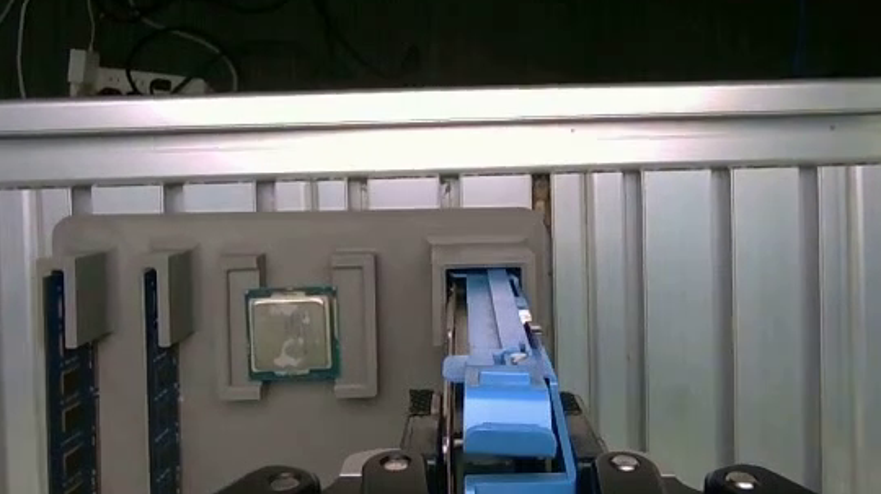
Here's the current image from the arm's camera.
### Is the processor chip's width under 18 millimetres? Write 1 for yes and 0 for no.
0

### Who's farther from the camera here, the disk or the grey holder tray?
The grey holder tray

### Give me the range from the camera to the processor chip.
260 millimetres

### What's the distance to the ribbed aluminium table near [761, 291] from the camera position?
286 millimetres

